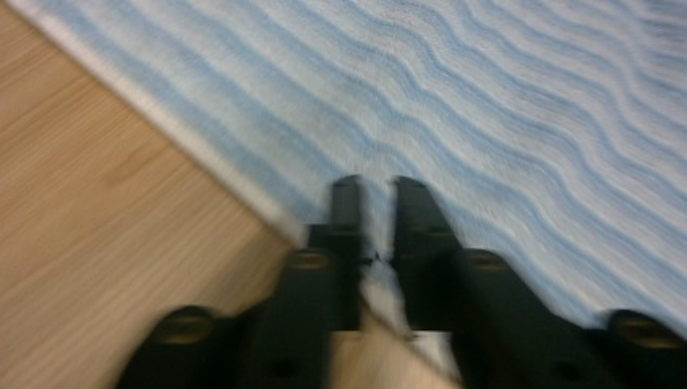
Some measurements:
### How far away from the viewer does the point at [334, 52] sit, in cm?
I'd estimate 16 centimeters.

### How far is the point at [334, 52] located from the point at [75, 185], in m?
roughly 0.12 meters

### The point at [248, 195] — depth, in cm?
The point at [248, 195] sits about 13 centimeters away.

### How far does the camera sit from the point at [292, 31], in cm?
It's roughly 17 centimeters from the lens.

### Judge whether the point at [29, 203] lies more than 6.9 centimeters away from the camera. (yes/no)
yes

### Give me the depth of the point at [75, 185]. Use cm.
That's 13 centimeters.

